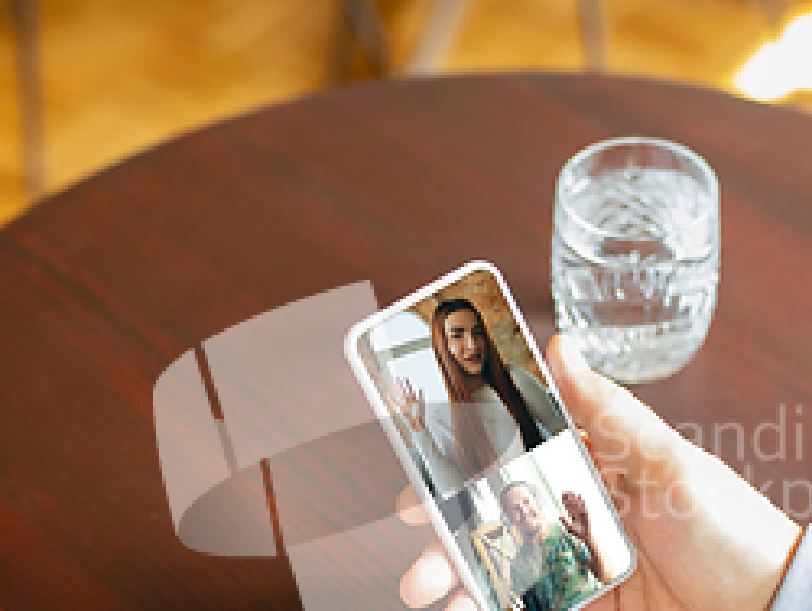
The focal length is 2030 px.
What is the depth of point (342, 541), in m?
0.872
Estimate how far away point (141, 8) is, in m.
2.059
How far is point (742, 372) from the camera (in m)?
0.930
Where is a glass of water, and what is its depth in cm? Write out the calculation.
Pixel: (638, 255)
Opposite edges: (638, 141), (638, 381)
Apparent size = 381 - 141 = 240 px
Physical size ≈ 10.9 cm
Depth = focal length × physical size / apparent size = 2030 × 10.9 / 240 = 92.2 cm
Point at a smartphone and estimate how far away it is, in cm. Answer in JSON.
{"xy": [492, 453], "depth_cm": 81.8}
